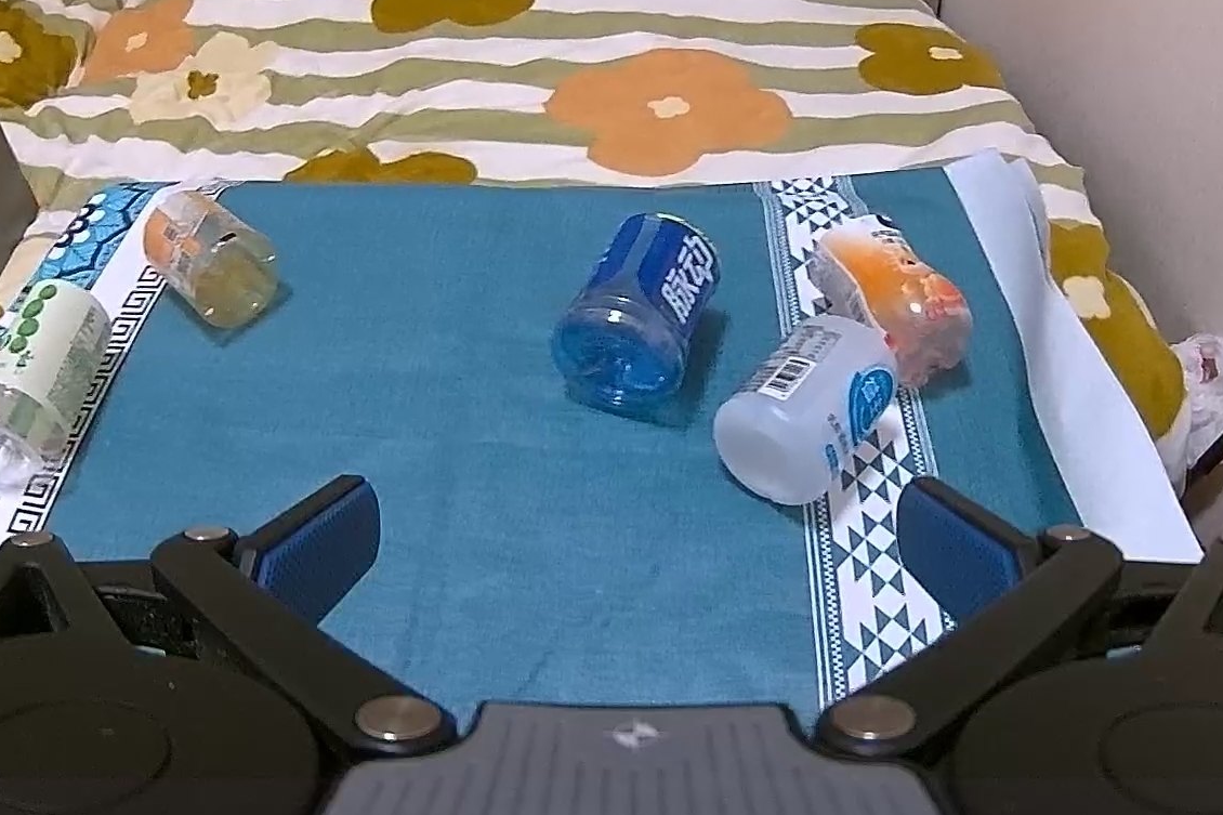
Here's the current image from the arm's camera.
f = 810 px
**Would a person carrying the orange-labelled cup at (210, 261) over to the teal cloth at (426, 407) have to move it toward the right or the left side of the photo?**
right

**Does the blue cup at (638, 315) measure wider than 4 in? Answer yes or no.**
No

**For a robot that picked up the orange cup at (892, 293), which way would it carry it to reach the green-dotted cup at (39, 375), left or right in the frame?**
left

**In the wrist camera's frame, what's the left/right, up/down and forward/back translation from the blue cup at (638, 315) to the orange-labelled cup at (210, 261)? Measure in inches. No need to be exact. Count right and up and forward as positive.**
-9, 1, 1

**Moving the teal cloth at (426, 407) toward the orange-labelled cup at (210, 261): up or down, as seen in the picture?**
up

